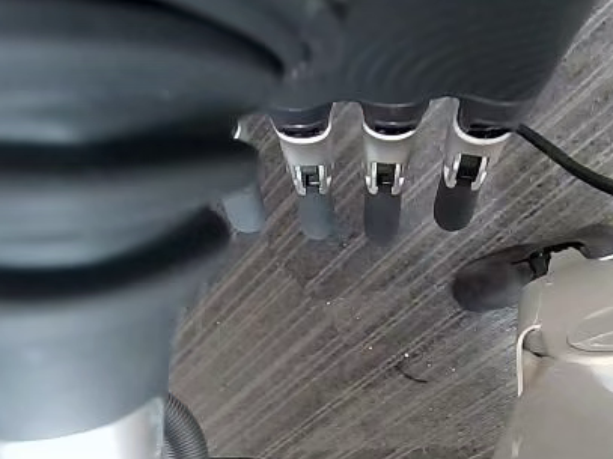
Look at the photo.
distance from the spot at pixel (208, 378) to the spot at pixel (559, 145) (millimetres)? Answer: ~606 millimetres
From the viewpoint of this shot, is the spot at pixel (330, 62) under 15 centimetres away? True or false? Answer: true
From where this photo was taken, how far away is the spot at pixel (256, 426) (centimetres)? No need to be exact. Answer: ~76 centimetres
